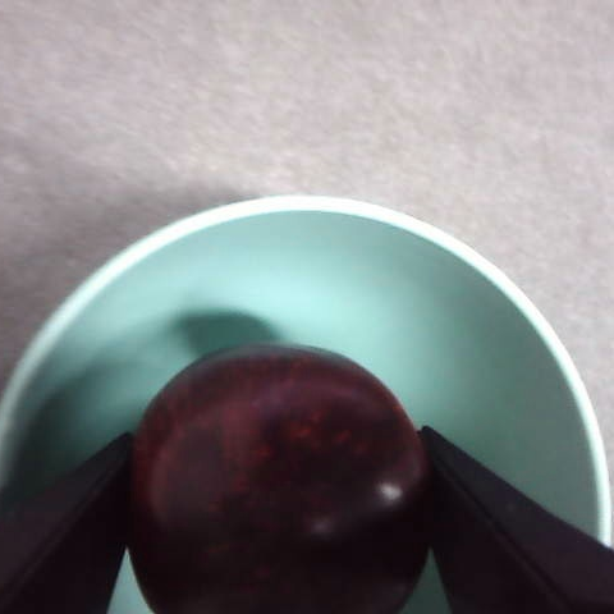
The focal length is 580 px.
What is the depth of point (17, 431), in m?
0.11
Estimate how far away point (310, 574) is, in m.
0.10
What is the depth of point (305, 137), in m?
0.18
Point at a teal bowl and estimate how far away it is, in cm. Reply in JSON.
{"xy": [353, 278], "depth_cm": 14.8}
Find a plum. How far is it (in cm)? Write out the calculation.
Position in the image: (279, 493)
Edges: (132, 479), (427, 479)
Size in pixels = 427 - 132 = 295 px
Actual size ≈ 5.4 cm
Depth = focal length * actual size / size in pixels = 580 * 5.4 / 295 = 10.6 cm
